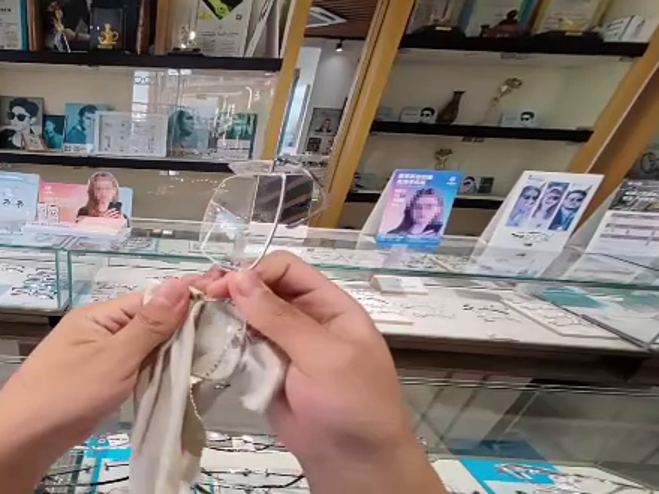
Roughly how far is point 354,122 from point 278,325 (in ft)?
7.469

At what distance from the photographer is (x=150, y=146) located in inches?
90.68

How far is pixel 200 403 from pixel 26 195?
1.641 m

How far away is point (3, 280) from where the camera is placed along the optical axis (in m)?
1.387

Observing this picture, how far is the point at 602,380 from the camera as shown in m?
2.002

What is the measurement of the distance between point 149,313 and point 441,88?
272.0 centimetres

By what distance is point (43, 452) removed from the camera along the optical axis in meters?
0.172

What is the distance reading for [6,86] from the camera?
2.135 m

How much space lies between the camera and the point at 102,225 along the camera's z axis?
1.538 metres

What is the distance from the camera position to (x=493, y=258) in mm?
2129

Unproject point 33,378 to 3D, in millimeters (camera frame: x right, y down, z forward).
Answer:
(-127, 73, 174)

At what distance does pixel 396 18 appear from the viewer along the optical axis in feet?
7.140

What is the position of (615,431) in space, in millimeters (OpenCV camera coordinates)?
(1086, 991, 2229)

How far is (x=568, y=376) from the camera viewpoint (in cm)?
193.7

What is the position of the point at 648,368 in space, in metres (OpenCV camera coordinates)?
(1.049, 0.595, 2.080)
